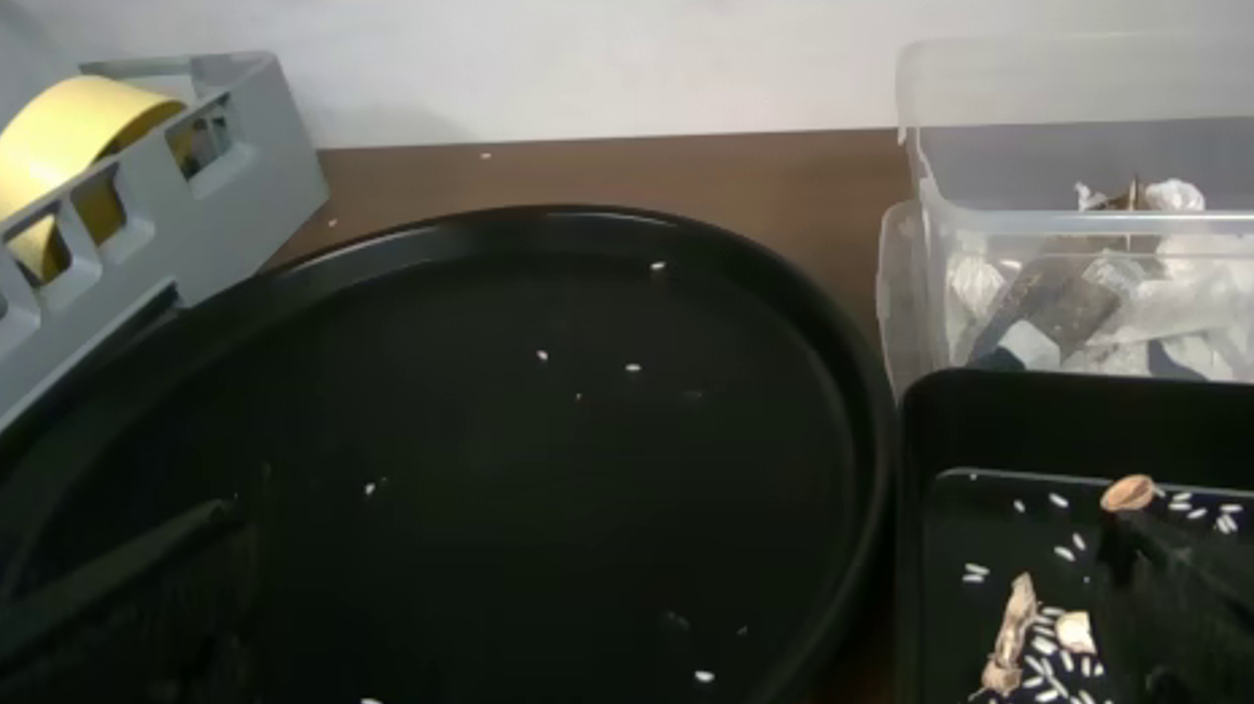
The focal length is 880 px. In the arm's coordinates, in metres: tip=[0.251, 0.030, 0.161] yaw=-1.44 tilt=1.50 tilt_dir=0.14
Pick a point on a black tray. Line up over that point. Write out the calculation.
Black tray: pixel (1020, 438)
Spot straight below the gripper: below the image
Error right in the image ≈ 0.110 m
Error up in the image ≈ 0.175 m
Image right, in the arm's axes = (cos(yaw), sin(yaw)) = (cos(-1.44), sin(-1.44)) = (0.130, -0.991)
Image up, in the arm's axes = (-sin(yaw), cos(yaw)) = (0.991, 0.130)
Move = error right × image right + error up × image up = 0.110 × (0.130, -0.991) + 0.175 × (0.991, 0.130) = (0.188, -0.086) m
Target = tip + move = (0.251, 0.030) + (0.188, -0.086) = (0.439, -0.056) m
Distance to move = √(0.188² + (-0.086)²) = 0.207 m
Lined up before the move (within 0.02 m)? 0.207 ≥ 0.02, so no
